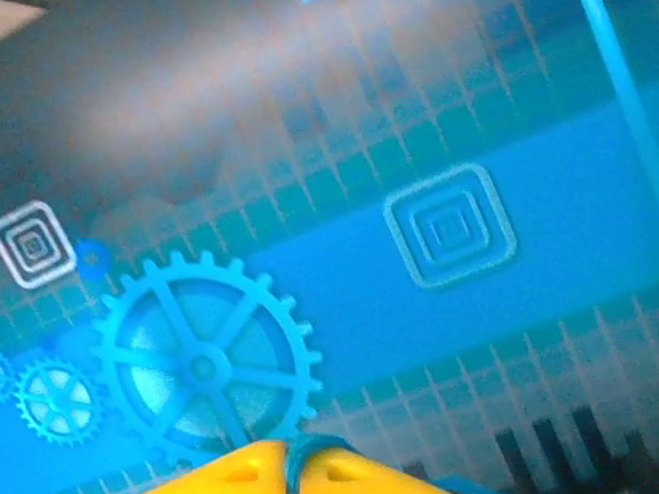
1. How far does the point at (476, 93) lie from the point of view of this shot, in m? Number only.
0.626
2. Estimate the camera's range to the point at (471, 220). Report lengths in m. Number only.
0.656
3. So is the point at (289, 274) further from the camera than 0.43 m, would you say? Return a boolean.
True
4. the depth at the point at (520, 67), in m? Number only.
0.614
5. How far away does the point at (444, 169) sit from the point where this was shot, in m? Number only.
0.647
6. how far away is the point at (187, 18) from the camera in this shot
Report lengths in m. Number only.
0.640
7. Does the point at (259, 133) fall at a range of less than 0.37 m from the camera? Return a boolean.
False
